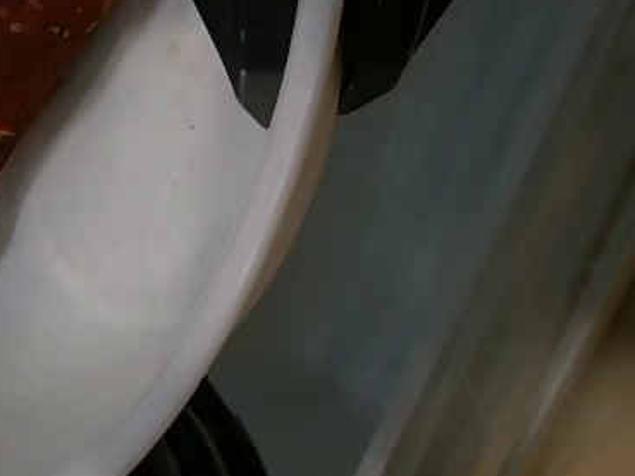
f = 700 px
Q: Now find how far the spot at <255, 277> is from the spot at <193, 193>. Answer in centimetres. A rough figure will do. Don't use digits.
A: Six centimetres.
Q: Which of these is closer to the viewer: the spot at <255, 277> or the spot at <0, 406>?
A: The spot at <255, 277>.
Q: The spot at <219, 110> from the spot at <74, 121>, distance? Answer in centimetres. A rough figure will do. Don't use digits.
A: Three centimetres.
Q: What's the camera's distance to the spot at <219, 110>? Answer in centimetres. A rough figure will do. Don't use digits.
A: Eleven centimetres.
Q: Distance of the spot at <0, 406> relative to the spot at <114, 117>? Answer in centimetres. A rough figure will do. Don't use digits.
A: Six centimetres.
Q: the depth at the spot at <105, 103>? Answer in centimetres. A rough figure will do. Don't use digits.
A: Thirteen centimetres.
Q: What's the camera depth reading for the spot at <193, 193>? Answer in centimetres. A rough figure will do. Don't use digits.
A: Twelve centimetres.
